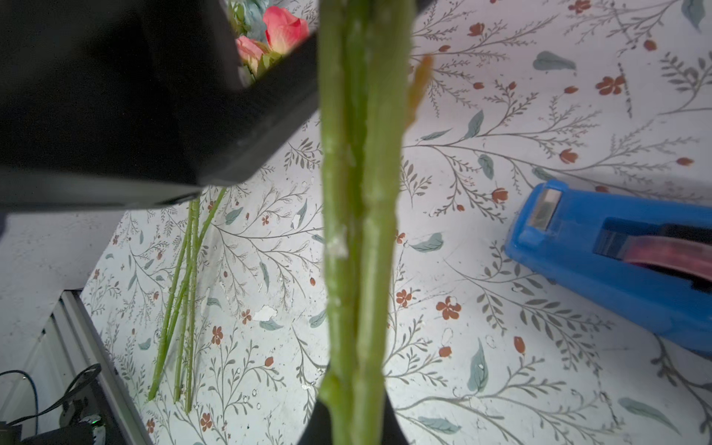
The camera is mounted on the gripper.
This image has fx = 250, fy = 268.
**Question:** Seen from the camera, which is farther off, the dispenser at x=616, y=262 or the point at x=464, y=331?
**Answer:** The point at x=464, y=331 lies farther out.

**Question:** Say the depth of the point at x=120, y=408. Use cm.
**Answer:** Looks like 32.1 centimetres.

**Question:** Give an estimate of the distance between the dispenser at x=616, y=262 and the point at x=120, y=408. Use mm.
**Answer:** About 523 millimetres apart.

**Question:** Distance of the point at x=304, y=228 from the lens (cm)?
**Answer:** I'd say 27.7 centimetres.

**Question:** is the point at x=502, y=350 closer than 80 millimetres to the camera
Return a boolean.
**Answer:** False

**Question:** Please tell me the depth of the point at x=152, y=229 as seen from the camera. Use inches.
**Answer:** 16.2 inches or so.

